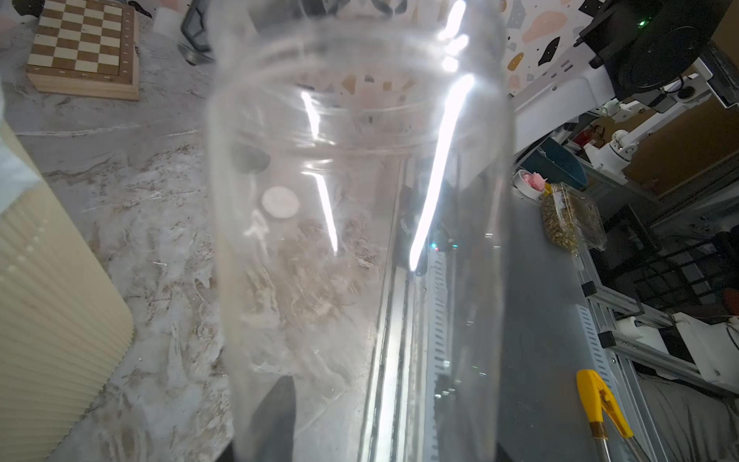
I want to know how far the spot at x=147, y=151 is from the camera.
approximately 425 mm
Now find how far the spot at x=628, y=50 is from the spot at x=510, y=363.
approximately 428 mm
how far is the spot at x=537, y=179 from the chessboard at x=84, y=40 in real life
approximately 1019 mm
